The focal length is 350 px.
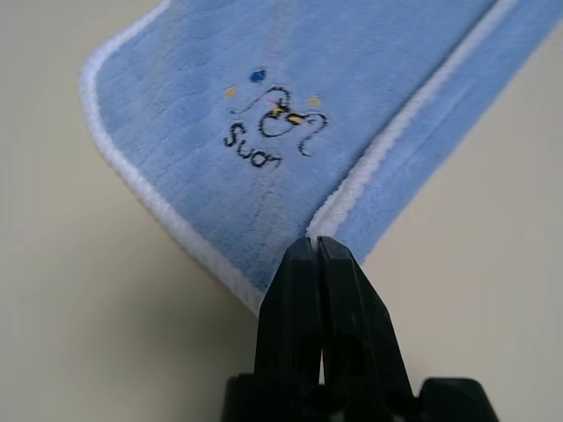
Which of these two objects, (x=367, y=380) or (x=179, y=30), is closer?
(x=367, y=380)

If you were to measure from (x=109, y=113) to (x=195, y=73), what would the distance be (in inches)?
1.79

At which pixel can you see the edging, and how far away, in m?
[332,214], 0.140 m

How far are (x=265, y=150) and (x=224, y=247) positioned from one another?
4.6 centimetres

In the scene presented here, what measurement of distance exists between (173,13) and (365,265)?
0.524ft

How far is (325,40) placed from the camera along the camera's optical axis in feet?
0.569

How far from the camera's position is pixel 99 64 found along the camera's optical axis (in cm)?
18.3

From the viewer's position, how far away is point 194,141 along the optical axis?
0.157 metres

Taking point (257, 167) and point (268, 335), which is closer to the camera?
point (268, 335)

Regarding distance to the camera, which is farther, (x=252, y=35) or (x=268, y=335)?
(x=252, y=35)

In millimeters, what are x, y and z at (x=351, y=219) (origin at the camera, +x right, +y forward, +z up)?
(28, 141, -2)

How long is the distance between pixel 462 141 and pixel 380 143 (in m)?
0.045

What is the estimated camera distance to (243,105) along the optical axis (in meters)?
0.162

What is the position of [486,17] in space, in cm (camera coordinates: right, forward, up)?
(10.2, 17.3, 9.9)

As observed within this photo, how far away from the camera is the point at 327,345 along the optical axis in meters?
0.079

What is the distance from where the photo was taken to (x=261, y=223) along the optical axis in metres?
0.144

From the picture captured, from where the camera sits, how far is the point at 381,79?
16.4 centimetres

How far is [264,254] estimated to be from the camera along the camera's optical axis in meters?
0.140
